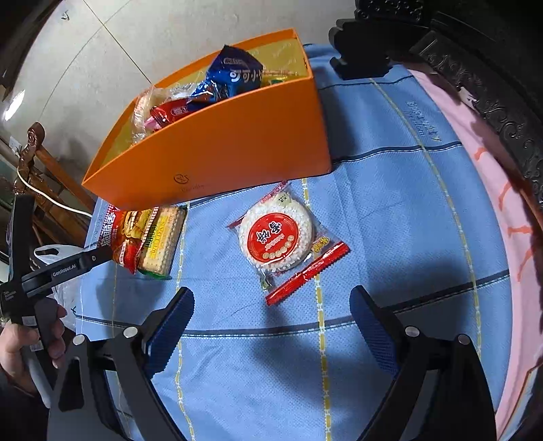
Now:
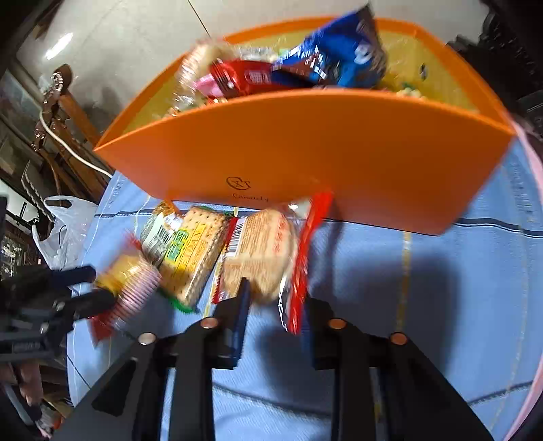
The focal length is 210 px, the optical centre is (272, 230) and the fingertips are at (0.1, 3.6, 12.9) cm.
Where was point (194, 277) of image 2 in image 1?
[164, 252]
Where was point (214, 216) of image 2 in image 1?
[172, 209]
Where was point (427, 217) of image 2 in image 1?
[311, 163]
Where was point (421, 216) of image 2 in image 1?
[307, 164]
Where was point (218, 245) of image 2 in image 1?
[177, 227]
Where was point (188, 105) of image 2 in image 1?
[142, 138]
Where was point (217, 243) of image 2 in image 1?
[176, 226]
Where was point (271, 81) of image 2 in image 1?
[188, 110]
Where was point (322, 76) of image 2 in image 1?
[219, 96]
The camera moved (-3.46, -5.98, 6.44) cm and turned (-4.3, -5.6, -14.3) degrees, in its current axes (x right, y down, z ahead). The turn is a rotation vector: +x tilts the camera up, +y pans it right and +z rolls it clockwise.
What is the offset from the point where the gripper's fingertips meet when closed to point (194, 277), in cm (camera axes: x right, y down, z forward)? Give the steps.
Match in image 1: (164, 252)
Lens distortion: noticeable, but triangulation still works here
With the camera's turn undone = (164, 252) rotated by (4.3, 5.6, 14.3) degrees = (189, 212)
Shift in y = 212 - 277 = -65 px
Pixels from centre = 212 - 230 = -18 px
Depth = (focal length * move down - pixels from centre * move ahead) / shift = (210 * (-5.98) - (-18) * 6.44) / (-65) = (-1255.8 - (-115.92)) / (-65) = -1139.88 / (-65) = 17.5 cm
Right of the camera: about -7.0 cm
Down from the camera: about 4.2 cm
From the fingertips = (right, down, depth) - fingertips = (-7.0, 4.2, 17.5) - (0.1, 3.6, 12.9) = (-7.1, 0.6, 4.6) cm
Between the fingers? no
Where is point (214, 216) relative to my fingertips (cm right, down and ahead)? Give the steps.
Match in image 1: (172, 209)
Lens distortion: too large to triangulate
Depth by eye: about 17.7 cm
Right of the camera: about -5.1 cm
Down from the camera: about -1.2 cm
From the fingertips = (right, down, depth) - fingertips = (-5.1, -1.2, 17.7) - (0.1, 3.6, 12.9) = (-5.2, -4.8, 4.8) cm
Between the fingers? no
